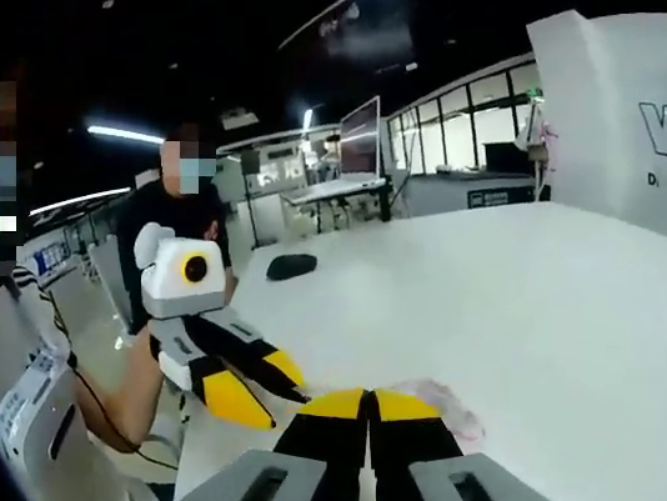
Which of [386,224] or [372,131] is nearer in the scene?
[372,131]

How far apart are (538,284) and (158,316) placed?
46.0 centimetres

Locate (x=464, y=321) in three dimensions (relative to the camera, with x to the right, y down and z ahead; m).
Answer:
(0.151, 0.082, 0.270)

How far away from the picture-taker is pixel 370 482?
0.391ft

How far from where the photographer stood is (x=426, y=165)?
4.982 metres

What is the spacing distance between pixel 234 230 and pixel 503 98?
4.840m

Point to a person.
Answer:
[184,226]

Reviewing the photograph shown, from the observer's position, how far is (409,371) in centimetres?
21.8

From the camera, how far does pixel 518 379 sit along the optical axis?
167 millimetres

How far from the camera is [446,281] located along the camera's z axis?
1.232ft

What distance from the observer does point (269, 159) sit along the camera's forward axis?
16.329ft

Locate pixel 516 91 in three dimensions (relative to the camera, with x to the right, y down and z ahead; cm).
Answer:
(253.2, -238.1, 259.1)

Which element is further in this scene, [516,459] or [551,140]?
[551,140]

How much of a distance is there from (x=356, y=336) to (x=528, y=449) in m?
0.216

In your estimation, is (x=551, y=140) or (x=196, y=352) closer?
(x=196, y=352)

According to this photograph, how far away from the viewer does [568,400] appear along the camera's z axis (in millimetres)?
122

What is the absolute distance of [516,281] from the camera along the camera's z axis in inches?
12.95

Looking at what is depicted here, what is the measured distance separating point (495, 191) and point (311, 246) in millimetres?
2159

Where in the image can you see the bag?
[450,410]
